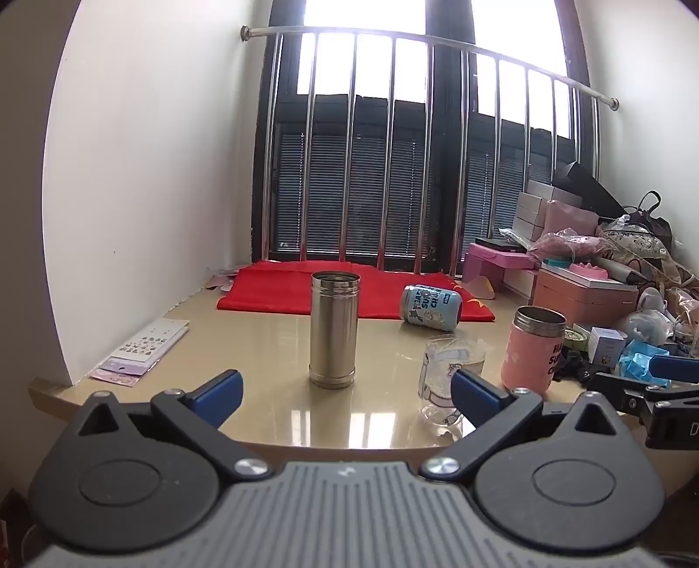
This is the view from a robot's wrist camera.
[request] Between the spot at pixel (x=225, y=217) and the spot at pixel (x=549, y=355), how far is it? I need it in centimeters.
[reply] 99.3 centimetres
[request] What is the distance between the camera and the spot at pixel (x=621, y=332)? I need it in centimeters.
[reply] 52.1 centimetres
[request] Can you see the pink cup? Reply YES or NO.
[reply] YES
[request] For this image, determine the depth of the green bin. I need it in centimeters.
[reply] can't see any green bin
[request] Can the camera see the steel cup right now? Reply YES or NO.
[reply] YES
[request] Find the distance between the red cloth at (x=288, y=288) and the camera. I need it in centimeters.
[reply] 80.7 centimetres
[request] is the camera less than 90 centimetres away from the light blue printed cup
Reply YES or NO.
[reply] YES
